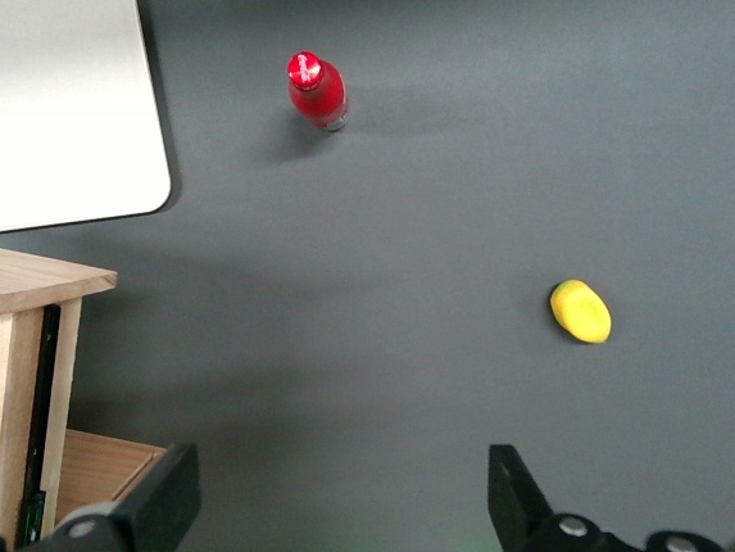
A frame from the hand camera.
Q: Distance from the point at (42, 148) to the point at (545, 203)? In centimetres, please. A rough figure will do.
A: Approx. 61 centimeters.
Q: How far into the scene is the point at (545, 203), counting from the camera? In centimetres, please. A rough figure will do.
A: Approx. 59 centimeters.
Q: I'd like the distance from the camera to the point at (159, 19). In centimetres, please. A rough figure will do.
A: Approx. 57 centimeters.
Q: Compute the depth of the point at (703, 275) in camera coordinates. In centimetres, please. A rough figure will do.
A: Approx. 60 centimeters.
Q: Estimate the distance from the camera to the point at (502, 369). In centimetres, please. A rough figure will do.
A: Approx. 63 centimeters.
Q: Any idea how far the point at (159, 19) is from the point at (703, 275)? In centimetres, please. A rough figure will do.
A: Approx. 72 centimeters.
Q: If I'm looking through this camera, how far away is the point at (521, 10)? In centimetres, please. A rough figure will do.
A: Approx. 56 centimeters.
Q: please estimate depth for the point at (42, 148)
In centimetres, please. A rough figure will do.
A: Approx. 59 centimeters.
